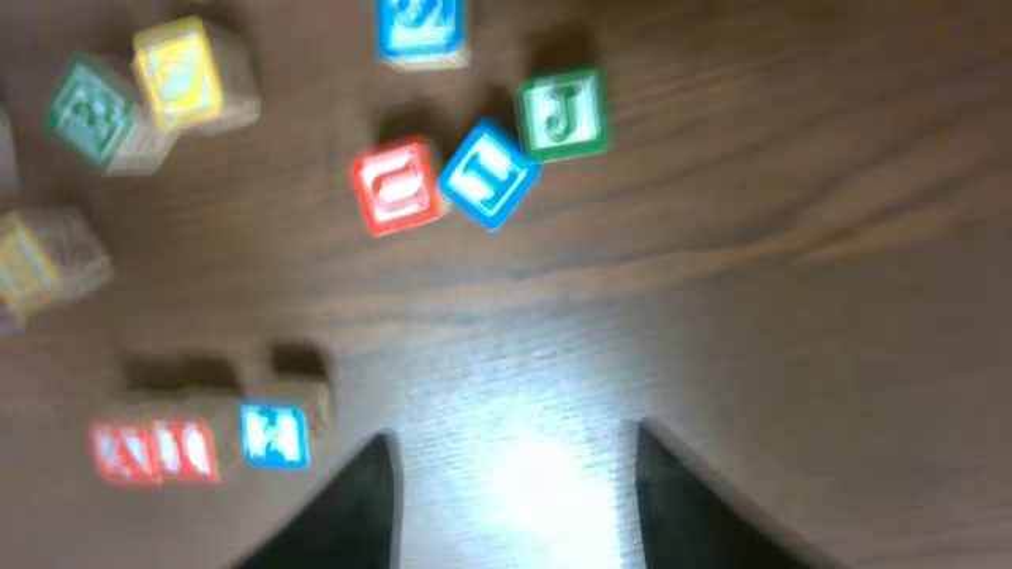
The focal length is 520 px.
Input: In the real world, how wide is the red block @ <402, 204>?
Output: 0.032 m
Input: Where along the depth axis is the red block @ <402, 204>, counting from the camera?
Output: 0.203 m
